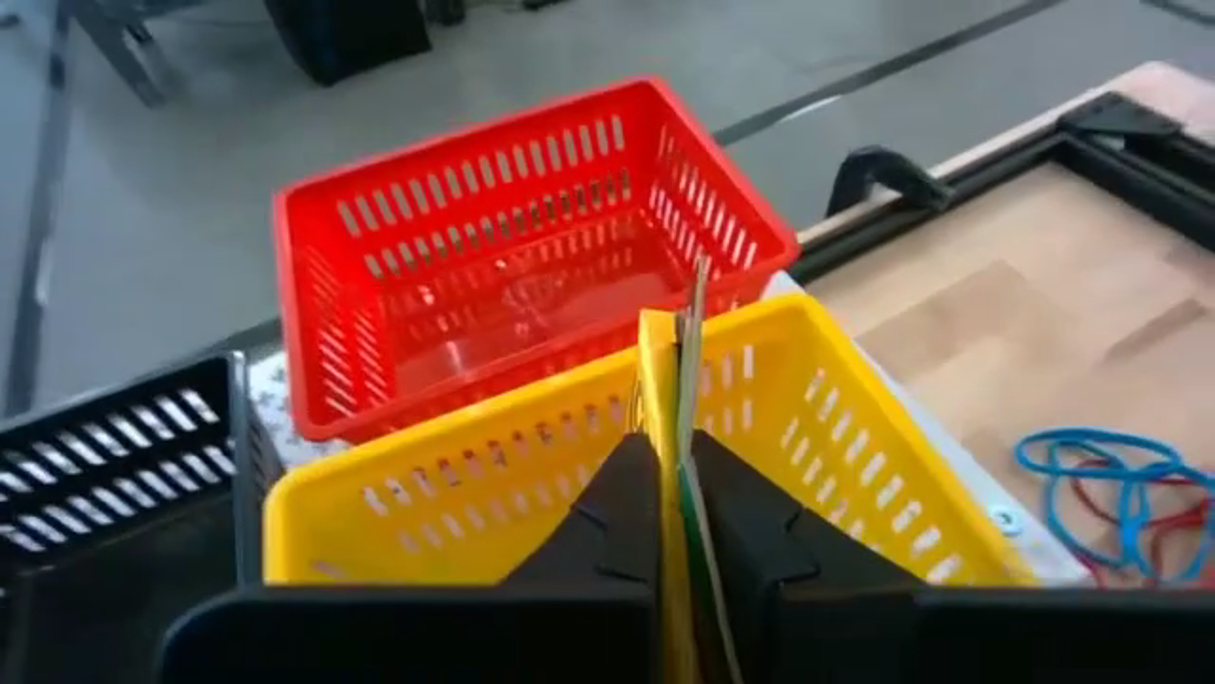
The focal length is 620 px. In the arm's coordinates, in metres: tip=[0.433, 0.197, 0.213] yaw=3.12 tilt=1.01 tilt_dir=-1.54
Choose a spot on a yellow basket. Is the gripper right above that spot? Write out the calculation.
Yellow basket: pixel (800, 409)
Spot straight below the gripper: (676, 682)
Gap right in the picture ≈ 0.043 m
Gap up in the picture ≈ 0.052 m
Picture right, in the arm's axes = (cos(yaw), sin(yaw)) = (cos(3.12), sin(3.12)) = (-1.000, 0.022)
Picture up, in the arm's axes = (-sin(yaw), cos(yaw)) = (-0.022, -1.000)
Move = gap right · picture right + gap up · picture up = 0.043 · (-1.000, 0.022) + 0.052 · (-0.022, -1.000) = (-0.044, -0.051) m
Target = tip + move = (0.433, 0.197) + (-0.044, -0.051) = (0.389, 0.146) m
Distance to move = √((-0.044)² + (-0.051)²) = 0.067 m
Lined up (within 0.02 m)? 0.067 ≥ 0.02, so no
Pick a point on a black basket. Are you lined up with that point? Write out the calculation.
Black basket: pixel (124, 540)
Spot straight below the gripper: (676, 682)
Gap right in the picture ≈ -0.200 m
Gap up in the picture ≈ 0.029 m
Picture right, in the arm's axes = (cos(yaw), sin(yaw)) = (cos(3.12), sin(3.12)) = (-1.000, 0.022)
Picture up, in the arm's axes = (-sin(yaw), cos(yaw)) = (-0.022, -1.000)
Move = gap right · picture right + gap up · picture up = -0.200 · (-1.000, 0.022) + 0.029 · (-0.022, -1.000) = (0.199, -0.033) m
Target = tip + move = (0.433, 0.197) + (0.199, -0.033) = (0.632, 0.164) m
Distance to move = √(0.199² + (-0.033)²) = 0.202 m
Lined up (within 0.02 m)? 0.202 ≥ 0.02, so no
